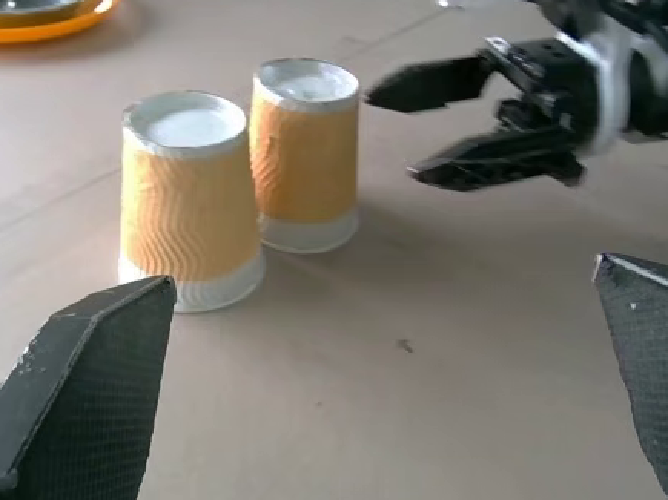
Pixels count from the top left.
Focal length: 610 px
viewer distance to pixel column 573, row 131	308 millimetres.
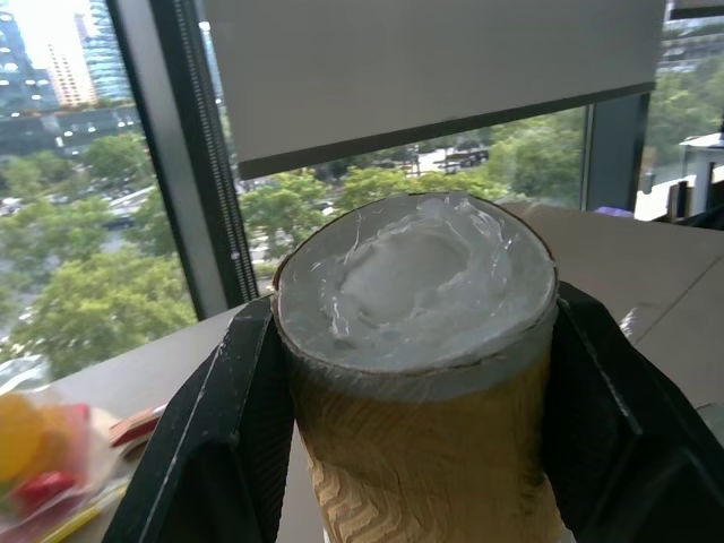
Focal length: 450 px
viewer distance to pixel column 117, row 58	841 millimetres.
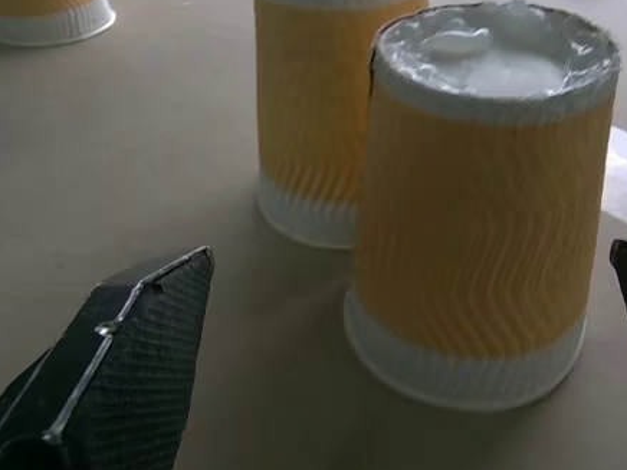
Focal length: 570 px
viewer distance to pixel column 532, row 56	124 millimetres.
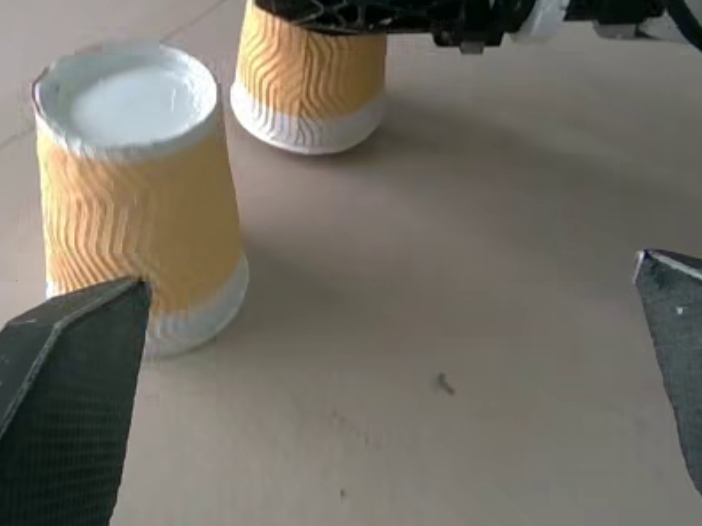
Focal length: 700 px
viewer distance to pixel column 220, row 13	381 millimetres.
